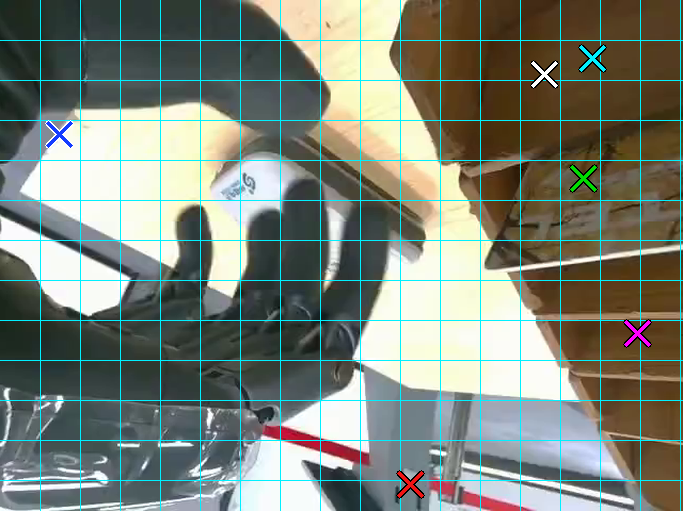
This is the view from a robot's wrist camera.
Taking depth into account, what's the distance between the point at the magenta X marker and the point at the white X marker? 0.081 m.
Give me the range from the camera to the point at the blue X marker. 0.316 m.
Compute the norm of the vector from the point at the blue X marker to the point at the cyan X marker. 0.334 m.
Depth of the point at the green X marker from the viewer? 0.091 m.
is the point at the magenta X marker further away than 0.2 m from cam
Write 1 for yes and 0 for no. 0
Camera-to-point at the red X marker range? 1.429 m.
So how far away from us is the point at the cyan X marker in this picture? 0.108 m.
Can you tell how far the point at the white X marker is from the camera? 0.116 m.
